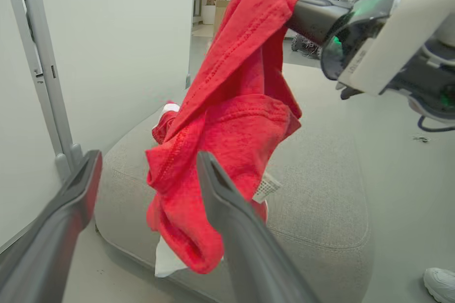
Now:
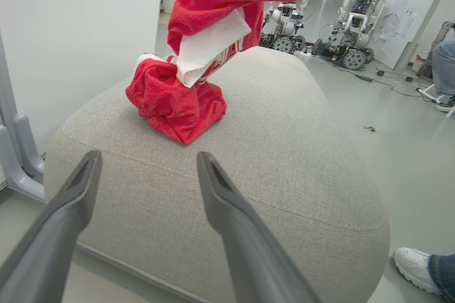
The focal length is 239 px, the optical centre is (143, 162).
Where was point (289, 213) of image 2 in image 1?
[275, 230]
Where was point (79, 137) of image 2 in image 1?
[117, 167]
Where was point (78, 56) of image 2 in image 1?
[119, 92]
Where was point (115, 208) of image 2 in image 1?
[144, 222]
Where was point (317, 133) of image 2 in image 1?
[316, 161]
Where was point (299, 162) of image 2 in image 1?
[290, 188]
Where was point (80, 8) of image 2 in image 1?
[120, 54]
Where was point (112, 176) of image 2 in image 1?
[141, 197]
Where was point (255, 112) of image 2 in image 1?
hidden
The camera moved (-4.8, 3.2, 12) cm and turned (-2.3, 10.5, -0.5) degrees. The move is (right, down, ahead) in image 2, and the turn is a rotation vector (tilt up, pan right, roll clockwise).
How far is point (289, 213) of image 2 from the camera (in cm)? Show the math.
In image 1: (275, 230)
Lens distortion: small
With the camera's turn undone = (275, 230) rotated by (2.3, -10.5, 0.5) degrees = (221, 216)
Disparity in x = 221 - 289 = -68 px
Pixels from centre = 221 - 143 = 78 px
Depth = (focal length * move right - pixels from centre * move ahead) / disparity = (239 * (-4.8) - 78 * 12) / (-68) = (-1147.2 - 936) / (-68) = -2083.2 / (-68) = 30.6 cm
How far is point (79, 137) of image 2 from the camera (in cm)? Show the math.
In image 1: (117, 167)
Lens distortion: small
With the camera's turn undone = (117, 167) rotated by (2.3, -10.5, 0.5) degrees = (71, 157)
Disparity in y = 157 - 137 = 20 px
Pixels from centre = 157 - 162 = -5 px
Depth = (focal length * move down - pixels from centre * move ahead) / disparity = (239 * 3.2 - (-5) * 12) / 20 = (764.8 - (-60)) / 20 = 824.8 / 20 = 41.2 cm
